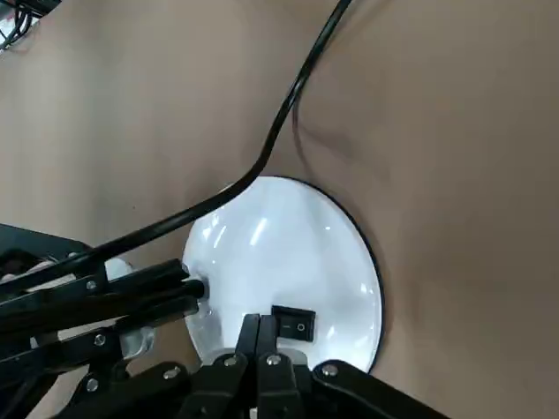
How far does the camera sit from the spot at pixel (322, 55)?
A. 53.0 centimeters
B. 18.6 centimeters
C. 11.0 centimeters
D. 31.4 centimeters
B

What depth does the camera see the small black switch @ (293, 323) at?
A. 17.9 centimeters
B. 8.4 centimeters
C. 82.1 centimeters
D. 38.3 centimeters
A

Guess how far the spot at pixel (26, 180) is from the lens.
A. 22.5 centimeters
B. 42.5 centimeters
B

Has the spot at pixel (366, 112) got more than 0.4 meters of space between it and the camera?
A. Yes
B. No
B

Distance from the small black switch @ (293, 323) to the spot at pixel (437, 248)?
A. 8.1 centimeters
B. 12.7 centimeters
A

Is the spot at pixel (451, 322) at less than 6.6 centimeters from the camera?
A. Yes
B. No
B

